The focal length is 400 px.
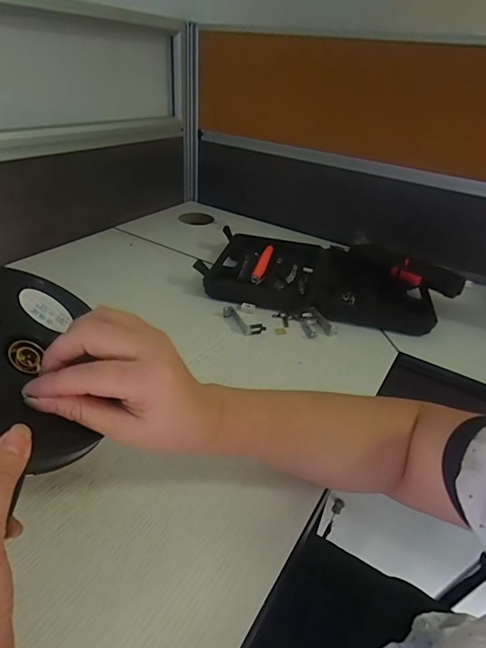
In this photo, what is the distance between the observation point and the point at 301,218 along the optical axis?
0.839m

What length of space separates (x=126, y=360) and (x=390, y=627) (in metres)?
0.440

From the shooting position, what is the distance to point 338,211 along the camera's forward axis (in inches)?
30.76

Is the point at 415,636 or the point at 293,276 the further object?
the point at 293,276

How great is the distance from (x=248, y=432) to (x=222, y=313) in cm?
30.2

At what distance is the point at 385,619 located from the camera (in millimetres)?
447

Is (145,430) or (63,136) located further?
(63,136)

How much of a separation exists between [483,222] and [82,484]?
2.280 feet

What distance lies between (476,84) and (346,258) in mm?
371

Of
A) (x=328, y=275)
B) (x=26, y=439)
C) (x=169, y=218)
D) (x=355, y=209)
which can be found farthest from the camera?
(x=169, y=218)

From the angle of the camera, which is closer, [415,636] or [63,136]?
[415,636]

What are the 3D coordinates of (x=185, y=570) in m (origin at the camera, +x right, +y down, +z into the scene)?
(-0.041, 0.178, 0.289)

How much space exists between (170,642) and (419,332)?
0.460m

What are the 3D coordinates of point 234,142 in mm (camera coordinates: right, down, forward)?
(-18, -386, 851)

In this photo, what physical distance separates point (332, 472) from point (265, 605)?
0.106m

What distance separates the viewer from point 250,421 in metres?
0.286

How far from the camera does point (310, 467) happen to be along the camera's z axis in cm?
31.9

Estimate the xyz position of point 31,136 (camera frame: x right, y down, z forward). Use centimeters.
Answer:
(-33.8, -30.0, 63.9)

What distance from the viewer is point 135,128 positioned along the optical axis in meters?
0.781

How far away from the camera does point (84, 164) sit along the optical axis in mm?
726

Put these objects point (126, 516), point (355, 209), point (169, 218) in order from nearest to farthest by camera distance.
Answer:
point (126, 516) → point (355, 209) → point (169, 218)

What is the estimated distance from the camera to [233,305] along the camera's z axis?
58.8cm

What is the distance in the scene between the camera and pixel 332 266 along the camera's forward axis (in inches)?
25.71
